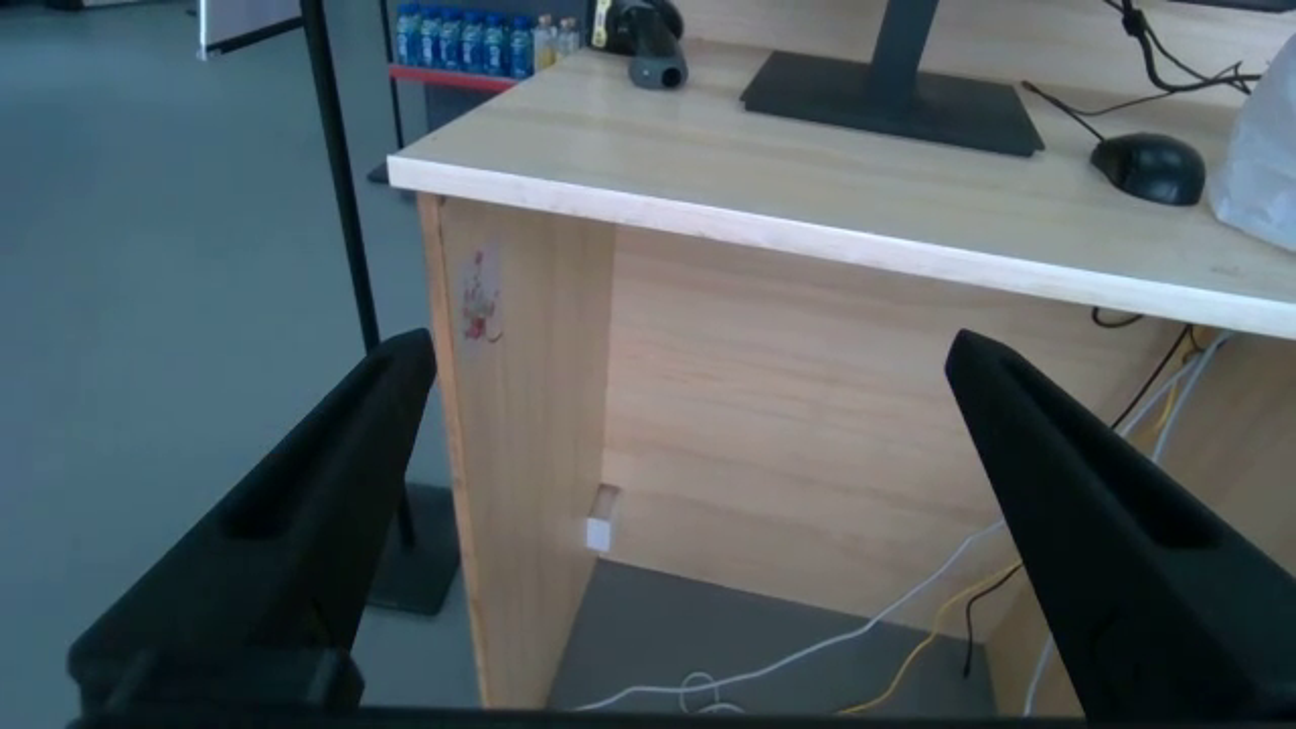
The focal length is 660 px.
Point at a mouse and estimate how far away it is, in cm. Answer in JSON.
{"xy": [1149, 163], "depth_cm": 42.5}
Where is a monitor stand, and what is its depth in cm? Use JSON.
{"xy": [879, 98], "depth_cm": 53.9}
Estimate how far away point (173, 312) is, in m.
1.800
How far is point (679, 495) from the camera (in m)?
1.123
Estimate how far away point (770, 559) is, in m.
1.172
